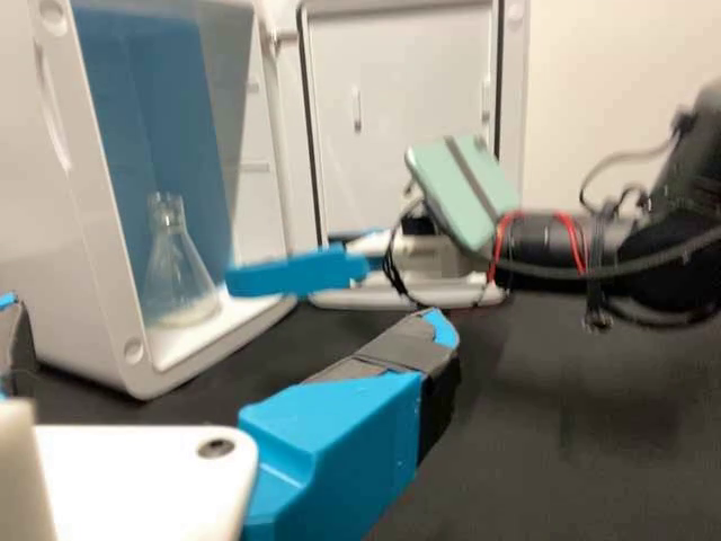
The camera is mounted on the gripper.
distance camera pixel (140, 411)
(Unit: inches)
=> 17.5 inches.
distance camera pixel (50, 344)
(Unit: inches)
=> 19.2 inches.
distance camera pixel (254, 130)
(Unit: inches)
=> 23.1 inches.
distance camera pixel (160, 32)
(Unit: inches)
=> 24.1 inches.
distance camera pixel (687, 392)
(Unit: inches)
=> 16.6 inches.
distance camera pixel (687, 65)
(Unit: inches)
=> 32.5 inches.
